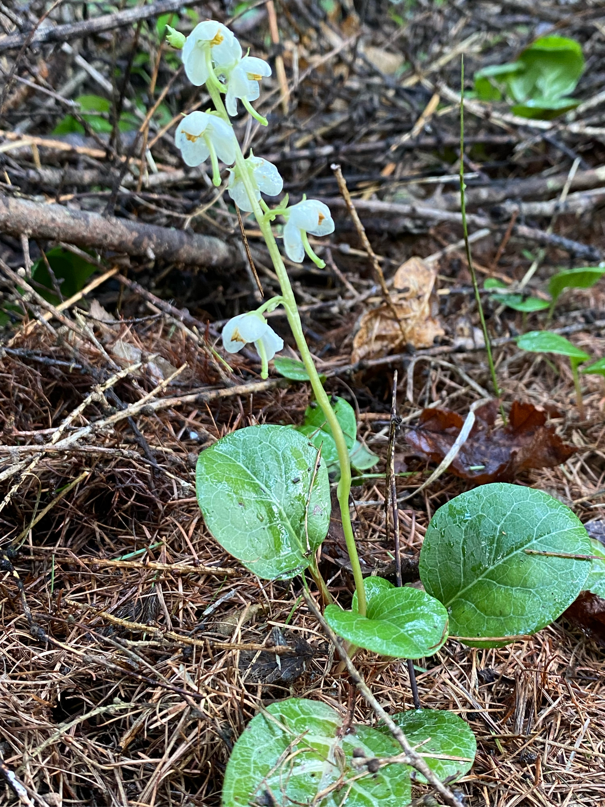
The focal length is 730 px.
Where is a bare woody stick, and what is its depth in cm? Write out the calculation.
Location: (365, 241)
Opposite edges: (333, 163), (404, 337)
Apparent size = √((404 - 333)² + (337 - 163)²) = 188 px
Physical size ≈ 6.9 cm
Depth = focal length × physical size / apparent size = 730 × 6.9 / 188 = 26.8 cm
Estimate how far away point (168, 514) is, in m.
0.239
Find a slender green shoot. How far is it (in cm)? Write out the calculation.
Location: (466, 230)
Opposite edges: (463, 56), (505, 420)
Apparent size = √((505 - 463)² + (420 - 56)²) = 366 px
Physical size ≈ 13.7 cm
Depth = focal length × physical size / apparent size = 730 × 13.7 / 366 = 27.3 cm
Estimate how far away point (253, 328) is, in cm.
18.6
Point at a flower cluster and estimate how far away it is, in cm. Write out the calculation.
Location: (244, 174)
Opposite edges: (206, 22), (266, 373)
Apparent size = √((266 - 206)² + (373 - 22)²) = 356 px
Physical size ≈ 9.0 cm
Depth = focal length × physical size / apparent size = 730 × 9.0 / 356 = 18.5 cm
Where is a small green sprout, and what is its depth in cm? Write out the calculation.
Location: (560, 349)
Opposite edges: (535, 331), (585, 415)
Apparent size = √((585 - 535)² + (415 - 331)²) = 98 px
Physical size ≈ 3.8 cm
Depth = focal length × physical size / apparent size = 730 × 3.8 / 98 = 28.3 cm
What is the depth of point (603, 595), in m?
0.216
